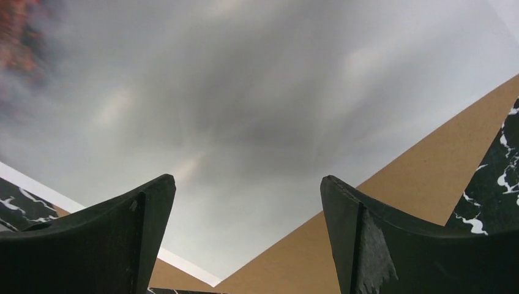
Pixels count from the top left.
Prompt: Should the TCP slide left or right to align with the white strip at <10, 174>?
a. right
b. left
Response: b.

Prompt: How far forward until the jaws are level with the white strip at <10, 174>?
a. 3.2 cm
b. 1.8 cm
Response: a.

